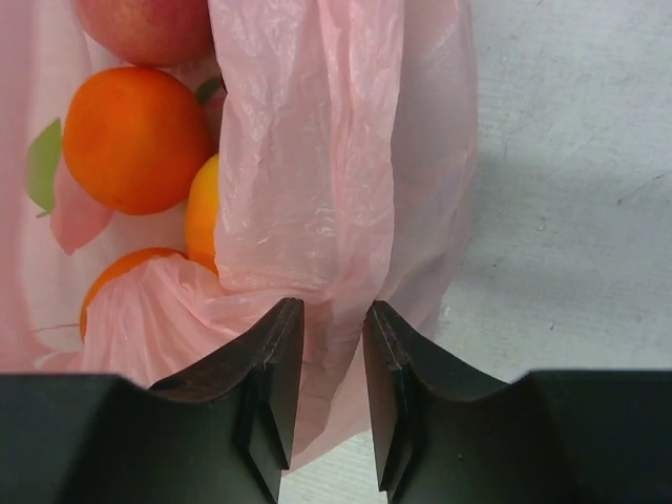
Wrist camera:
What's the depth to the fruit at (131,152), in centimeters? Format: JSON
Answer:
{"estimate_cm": 18.9}
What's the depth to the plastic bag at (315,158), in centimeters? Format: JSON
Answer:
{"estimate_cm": 13.8}
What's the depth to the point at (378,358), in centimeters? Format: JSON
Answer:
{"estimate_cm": 10.3}
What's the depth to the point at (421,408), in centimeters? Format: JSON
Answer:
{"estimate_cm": 5.7}
